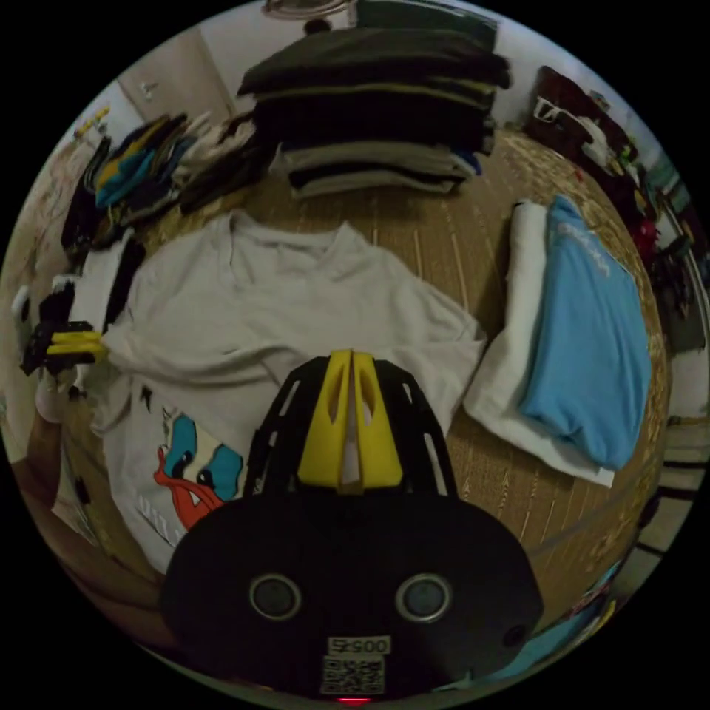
> Give me the range from the camera to the point at 506,346.
A: 7 inches B: 4 inches C: 2 inches D: 1 inch
A: 7 inches
> Tell me the distance between the camera and the point at 189,379.
A: 10 inches B: 20 inches C: 40 inches
A: 10 inches
> Does the point at 175,296 appear deeper in the image than the point at 470,426?
A: No B: Yes
B: Yes
> What's the camera's distance to the point at 410,208?
A: 4 inches B: 6 inches C: 11 inches
C: 11 inches
> What is the distance between the camera and the point at 454,196?
A: 5 inches B: 11 inches C: 23 inches
B: 11 inches
> Find the distance between the point at 506,346 and the point at 454,196.
A: 52 inches B: 12 inches C: 25 inches
B: 12 inches
